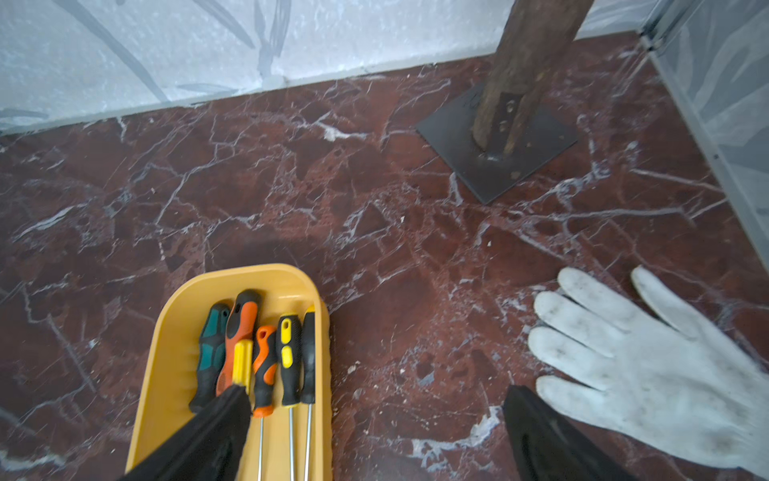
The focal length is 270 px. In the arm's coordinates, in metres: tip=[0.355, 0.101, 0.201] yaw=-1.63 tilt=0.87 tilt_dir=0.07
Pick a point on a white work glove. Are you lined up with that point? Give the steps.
White work glove: pixel (649, 374)
Where the gripper would land if lowered straight down: (407, 375)
Error right in the picture ~ 0.213 m
Error up in the picture ~ 0.004 m
Picture right, in the arm's axes = (cos(yaw), sin(yaw)) = (cos(-1.63), sin(-1.63)) = (-0.059, -0.998)
Picture up, in the arm's axes = (-sin(yaw), cos(yaw)) = (0.998, -0.059)
Move = error right * picture right + error up * picture up = 0.213 * (-0.059, -0.998) + 0.004 * (0.998, -0.059) = (-0.009, -0.213) m
Goal = tip + move = (0.355, 0.101) + (-0.009, -0.213) = (0.346, -0.112) m
Length of the move = sqrt((-0.009)**2 + (-0.213)**2) = 0.213 m
Lined up (within 0.02 m)? 0.213 >= 0.02, so no
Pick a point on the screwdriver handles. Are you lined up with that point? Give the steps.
Screwdriver handles: pixel (243, 329)
Where the gripper would land if lowered straight down: (407, 375)
Error right in the picture ~ -0.168 m
Error up in the picture ~ 0.039 m
Picture right, in the arm's axes = (cos(yaw), sin(yaw)) = (cos(-1.63), sin(-1.63)) = (-0.059, -0.998)
Picture up, in the arm's axes = (-sin(yaw), cos(yaw)) = (0.998, -0.059)
Move = error right * picture right + error up * picture up = -0.168 * (-0.059, -0.998) + 0.039 * (0.998, -0.059) = (0.049, 0.165) m
Goal = tip + move = (0.355, 0.101) + (0.049, 0.165) = (0.404, 0.266) m
Length of the move = sqrt(0.049**2 + 0.165**2) = 0.172 m
Lined up (within 0.02 m)? 0.172 >= 0.02, so no
